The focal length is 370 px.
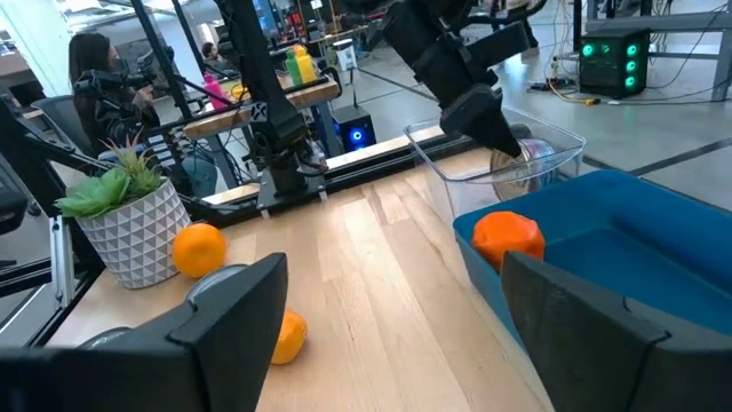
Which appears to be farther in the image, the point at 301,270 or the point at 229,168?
the point at 229,168

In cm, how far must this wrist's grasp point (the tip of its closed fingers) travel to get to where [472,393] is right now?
22.7

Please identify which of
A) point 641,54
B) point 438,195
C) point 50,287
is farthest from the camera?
point 641,54

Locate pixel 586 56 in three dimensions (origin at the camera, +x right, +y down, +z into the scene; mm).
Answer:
(1897, -1252, 3146)

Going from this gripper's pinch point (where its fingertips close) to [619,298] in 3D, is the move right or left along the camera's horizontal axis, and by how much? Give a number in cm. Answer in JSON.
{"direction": "right", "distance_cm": 4.1}

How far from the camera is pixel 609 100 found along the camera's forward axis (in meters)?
2.971

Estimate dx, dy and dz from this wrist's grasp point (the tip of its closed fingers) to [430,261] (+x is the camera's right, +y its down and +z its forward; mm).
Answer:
(67, 50, 327)

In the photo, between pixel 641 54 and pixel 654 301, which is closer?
pixel 654 301

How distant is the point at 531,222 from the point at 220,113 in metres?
1.784

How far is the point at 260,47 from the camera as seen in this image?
0.565m

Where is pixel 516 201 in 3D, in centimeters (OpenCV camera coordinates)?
(15.7, -0.1, 38.2)

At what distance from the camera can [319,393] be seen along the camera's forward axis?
1.036 feet

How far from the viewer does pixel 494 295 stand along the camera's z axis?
0.323m

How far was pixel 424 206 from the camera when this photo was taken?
0.553 metres

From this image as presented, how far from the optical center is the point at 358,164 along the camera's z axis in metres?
0.719

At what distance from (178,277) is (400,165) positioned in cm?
41.2

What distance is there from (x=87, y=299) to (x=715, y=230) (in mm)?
771

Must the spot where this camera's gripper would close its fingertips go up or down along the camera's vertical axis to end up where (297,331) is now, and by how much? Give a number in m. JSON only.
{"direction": "down", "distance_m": 0.101}

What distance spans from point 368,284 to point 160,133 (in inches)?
71.23

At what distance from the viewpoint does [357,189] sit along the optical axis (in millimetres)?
668

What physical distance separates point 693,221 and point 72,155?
0.794 metres

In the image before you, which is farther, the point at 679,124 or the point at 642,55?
the point at 642,55

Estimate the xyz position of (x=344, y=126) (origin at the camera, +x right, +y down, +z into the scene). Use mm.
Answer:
(-130, -516, 2495)

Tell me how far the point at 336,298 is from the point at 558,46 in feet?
14.565

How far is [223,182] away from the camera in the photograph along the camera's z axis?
84.28 inches

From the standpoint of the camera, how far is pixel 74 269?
61.4cm

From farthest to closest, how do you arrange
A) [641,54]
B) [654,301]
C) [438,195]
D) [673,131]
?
[641,54]
[673,131]
[438,195]
[654,301]
